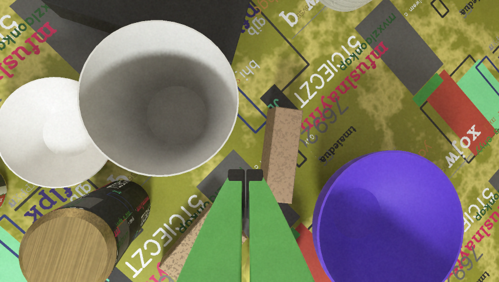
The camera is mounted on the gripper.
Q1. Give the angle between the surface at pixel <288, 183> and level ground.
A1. 0 degrees

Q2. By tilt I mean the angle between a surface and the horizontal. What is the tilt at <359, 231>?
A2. 0 degrees

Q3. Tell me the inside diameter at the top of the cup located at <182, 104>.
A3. 92 millimetres

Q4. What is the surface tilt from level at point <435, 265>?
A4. 78 degrees

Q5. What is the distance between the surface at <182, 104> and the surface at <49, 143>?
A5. 128 millimetres

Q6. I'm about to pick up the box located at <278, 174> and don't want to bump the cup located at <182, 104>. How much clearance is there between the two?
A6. 56 millimetres

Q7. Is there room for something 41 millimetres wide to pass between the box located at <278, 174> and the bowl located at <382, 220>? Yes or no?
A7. No

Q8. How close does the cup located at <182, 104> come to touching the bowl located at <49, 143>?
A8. 19 millimetres

